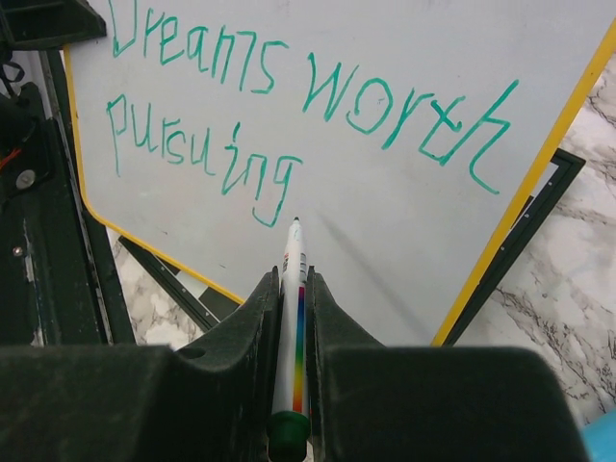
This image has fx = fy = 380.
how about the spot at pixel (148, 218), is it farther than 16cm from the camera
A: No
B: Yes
B
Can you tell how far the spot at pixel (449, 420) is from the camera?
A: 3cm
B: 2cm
A
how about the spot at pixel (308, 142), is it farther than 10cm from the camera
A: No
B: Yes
B
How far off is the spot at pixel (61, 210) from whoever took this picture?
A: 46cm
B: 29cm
A
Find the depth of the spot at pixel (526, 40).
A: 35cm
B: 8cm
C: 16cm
C
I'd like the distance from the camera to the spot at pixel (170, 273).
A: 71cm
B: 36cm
B
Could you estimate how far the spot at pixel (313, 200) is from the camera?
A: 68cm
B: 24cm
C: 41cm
B
